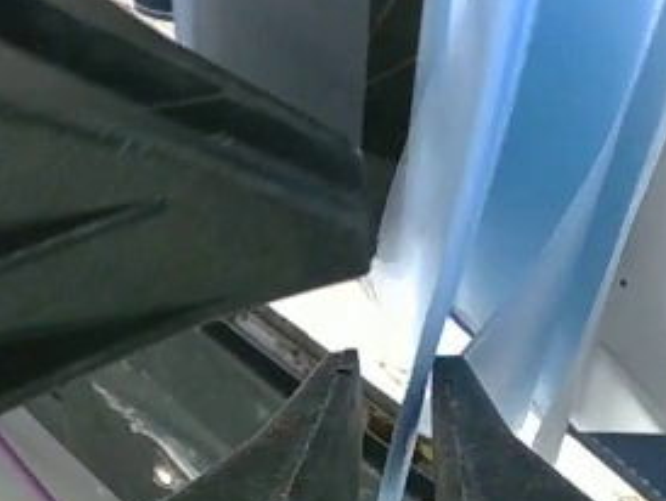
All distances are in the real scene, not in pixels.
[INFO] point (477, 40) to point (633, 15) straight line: 28 millimetres.
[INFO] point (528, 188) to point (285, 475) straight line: 67 millimetres.
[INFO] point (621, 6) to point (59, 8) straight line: 82 millimetres.
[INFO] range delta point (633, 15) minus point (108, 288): -25 millimetres.
